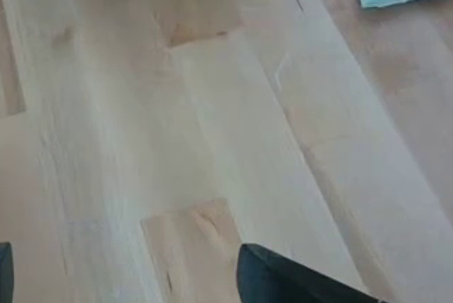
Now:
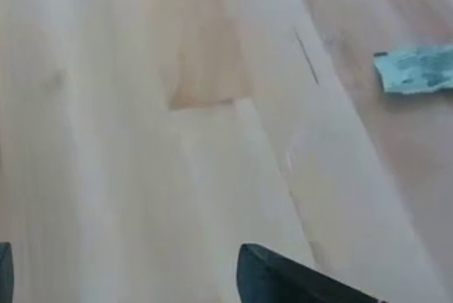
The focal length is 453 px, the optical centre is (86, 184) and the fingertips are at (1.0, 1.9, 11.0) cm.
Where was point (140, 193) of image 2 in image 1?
[149, 122]
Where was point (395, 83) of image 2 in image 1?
out of view
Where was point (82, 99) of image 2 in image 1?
[91, 48]
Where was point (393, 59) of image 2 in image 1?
out of view
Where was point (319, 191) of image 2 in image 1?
[308, 105]
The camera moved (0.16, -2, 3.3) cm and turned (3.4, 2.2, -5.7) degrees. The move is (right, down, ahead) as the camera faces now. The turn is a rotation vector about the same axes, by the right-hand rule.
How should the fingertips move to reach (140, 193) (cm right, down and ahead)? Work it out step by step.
In image 1: (149, 122)
Lens distortion: small
Without the rotation = (149, 122) rotated by (-3.4, -2.2, 5.7) degrees = (136, 155)
Disparity in y = 155 - 193 = -38 px
Pixels from centre = 155 - 184 = -29 px
Depth = (focal length × move down - pixels from centre × move ahead) / disparity = (453 × (-2) - (-29) × 3.3) / (-38) = (-906 - (-95.7)) / (-38) = -810.3 / (-38) = 21.3 cm
Right of the camera = (x - centre x) × depth / focal length = (140 - 86) × 21.3 / 453 = 2.5 cm
Down from the camera = (y - centre y) × depth / focal length = (193 - 184) × 21.3 / 453 = 0.4 cm
Offset = (right, down, depth) - fingertips = (2.5, 0.4, 21.3) - (1.0, 1.9, 11.0) = (1.5, -1.5, 10.3) cm
Would the fingertips close on that exact spot? no
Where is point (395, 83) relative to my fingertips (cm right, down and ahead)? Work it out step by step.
In image 1: out of view, so can't triangulate
Estimated depth ≈ 21.6 cm
Right of the camera ≈ 14.9 cm
Down from the camera ≈ -4.9 cm
Offset = (right, down, depth) - fingertips = (14.9, -4.9, 21.6) - (1.0, 1.9, 11.0) = (13.9, -6.8, 10.6) cm
Would the fingertips close on that exact spot? no
